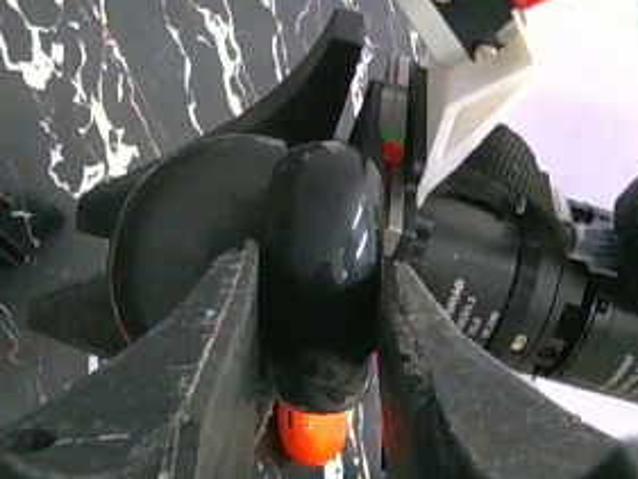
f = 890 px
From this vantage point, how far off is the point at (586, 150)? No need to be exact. 31 in
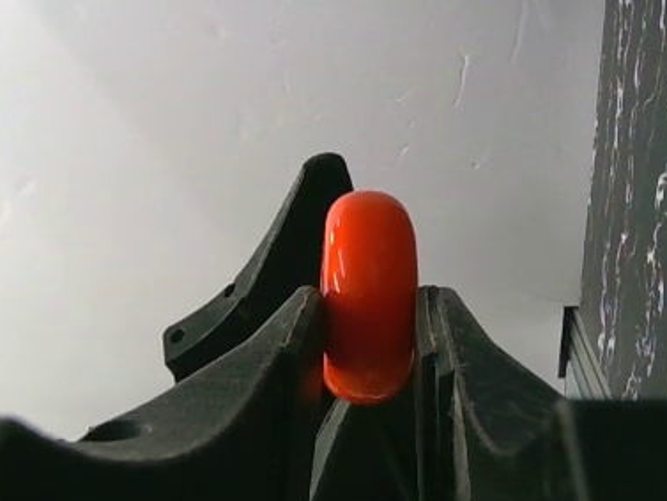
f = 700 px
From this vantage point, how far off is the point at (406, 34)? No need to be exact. 29 in
